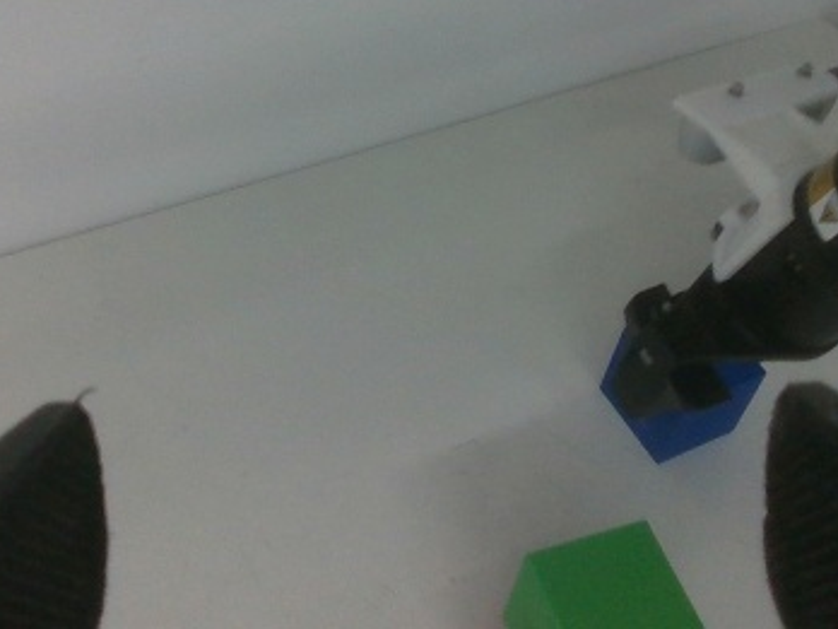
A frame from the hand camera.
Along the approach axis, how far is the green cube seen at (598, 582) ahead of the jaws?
In the pointing direction, the distance still to close between the jaws and the green cube seen at (598, 582) is 22.0 cm.
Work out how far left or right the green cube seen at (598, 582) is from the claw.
Relative to the jaws, the side-to-side position of the green cube seen at (598, 582) is 6.9 cm right.
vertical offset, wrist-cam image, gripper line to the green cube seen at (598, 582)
The gripper's vertical error to the green cube seen at (598, 582), expressed in its own frame, is 20.0 cm down.
